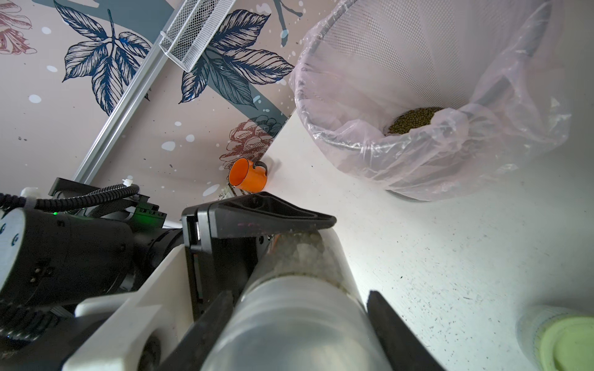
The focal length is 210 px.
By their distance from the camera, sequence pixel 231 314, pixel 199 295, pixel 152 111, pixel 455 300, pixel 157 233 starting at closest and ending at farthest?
1. pixel 231 314
2. pixel 199 295
3. pixel 157 233
4. pixel 455 300
5. pixel 152 111

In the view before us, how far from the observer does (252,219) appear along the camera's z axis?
5.24 inches

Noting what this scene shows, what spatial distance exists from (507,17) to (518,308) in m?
0.34

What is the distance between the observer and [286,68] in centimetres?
68.1

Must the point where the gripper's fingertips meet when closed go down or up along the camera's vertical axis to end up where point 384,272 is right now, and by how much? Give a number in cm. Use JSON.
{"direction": "down", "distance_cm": 10.9}

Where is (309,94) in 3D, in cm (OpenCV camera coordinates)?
(1.5, -11.3, 28.4)

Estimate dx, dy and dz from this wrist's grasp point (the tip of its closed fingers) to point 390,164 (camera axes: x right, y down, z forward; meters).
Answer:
(0.086, -0.067, 0.102)

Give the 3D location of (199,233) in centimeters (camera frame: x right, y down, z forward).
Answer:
(-6.5, 3.0, 13.6)

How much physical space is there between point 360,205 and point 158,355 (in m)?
0.43

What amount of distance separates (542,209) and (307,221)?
396 millimetres

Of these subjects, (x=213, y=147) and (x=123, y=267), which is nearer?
(x=123, y=267)

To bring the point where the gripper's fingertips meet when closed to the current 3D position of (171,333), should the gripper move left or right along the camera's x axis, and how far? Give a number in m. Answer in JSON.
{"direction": "left", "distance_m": 0.057}

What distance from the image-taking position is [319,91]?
296 mm

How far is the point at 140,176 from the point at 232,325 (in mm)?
693

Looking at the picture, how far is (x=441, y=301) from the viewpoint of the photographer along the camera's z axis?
340 millimetres

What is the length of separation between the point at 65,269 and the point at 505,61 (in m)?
0.32

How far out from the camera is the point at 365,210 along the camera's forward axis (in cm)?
45.7

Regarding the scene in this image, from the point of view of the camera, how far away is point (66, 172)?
50.8 cm

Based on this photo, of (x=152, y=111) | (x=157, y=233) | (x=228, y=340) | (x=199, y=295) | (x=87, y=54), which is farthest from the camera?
(x=152, y=111)

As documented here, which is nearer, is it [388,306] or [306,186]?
[388,306]

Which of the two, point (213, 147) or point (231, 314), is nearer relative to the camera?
point (231, 314)

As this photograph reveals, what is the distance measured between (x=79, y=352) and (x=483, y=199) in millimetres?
476

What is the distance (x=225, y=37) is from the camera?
549 millimetres

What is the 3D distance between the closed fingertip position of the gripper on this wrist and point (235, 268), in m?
0.07

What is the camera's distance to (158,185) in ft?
2.12

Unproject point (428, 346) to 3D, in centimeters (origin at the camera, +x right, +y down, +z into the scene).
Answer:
(20.9, 24.3, 33.3)

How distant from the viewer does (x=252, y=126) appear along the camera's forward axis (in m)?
0.72
